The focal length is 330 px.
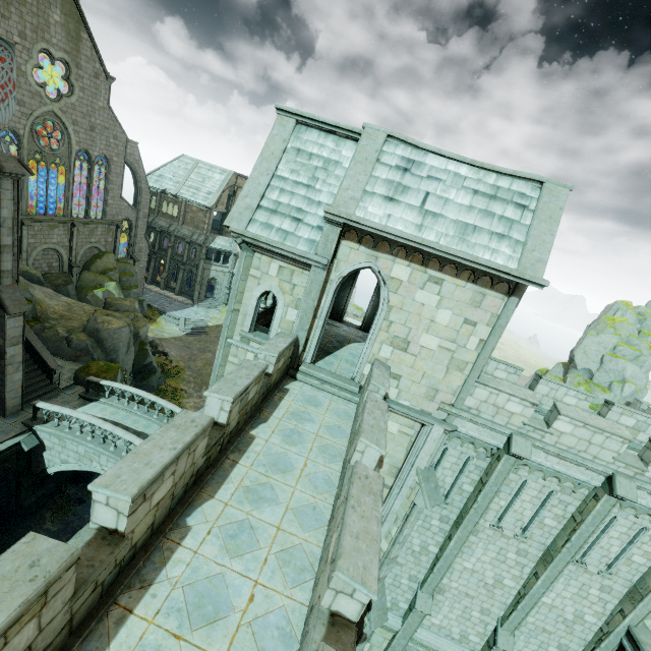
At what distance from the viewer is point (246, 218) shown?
439 inches

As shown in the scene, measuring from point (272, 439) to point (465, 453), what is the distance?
7.78m

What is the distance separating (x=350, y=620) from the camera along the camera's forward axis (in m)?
4.43

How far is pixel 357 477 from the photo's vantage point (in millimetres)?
5930

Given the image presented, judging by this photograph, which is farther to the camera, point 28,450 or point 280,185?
point 28,450

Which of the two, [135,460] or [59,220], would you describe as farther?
[59,220]

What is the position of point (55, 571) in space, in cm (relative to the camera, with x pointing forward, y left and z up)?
(337, 279, -254)

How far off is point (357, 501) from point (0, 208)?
18482mm

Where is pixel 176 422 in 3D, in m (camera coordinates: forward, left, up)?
(5.93, 2.71, -1.77)

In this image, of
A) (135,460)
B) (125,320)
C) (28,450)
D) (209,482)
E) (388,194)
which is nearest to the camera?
(135,460)

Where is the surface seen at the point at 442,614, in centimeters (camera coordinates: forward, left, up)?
(1391, -502, -1237)

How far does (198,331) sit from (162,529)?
42.0m

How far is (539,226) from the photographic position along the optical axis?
9.67m

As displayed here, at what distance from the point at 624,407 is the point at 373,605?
43.7 ft

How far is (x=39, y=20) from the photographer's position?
83.9 ft

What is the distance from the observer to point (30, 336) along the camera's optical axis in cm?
1909

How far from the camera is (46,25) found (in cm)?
2612

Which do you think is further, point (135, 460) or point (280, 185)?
point (280, 185)

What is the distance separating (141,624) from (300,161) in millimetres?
12481

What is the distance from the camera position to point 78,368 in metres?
21.3

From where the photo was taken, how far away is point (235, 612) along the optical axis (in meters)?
4.87

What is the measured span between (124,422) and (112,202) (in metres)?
30.7

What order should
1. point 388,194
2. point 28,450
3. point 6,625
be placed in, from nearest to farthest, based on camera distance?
point 6,625 < point 388,194 < point 28,450
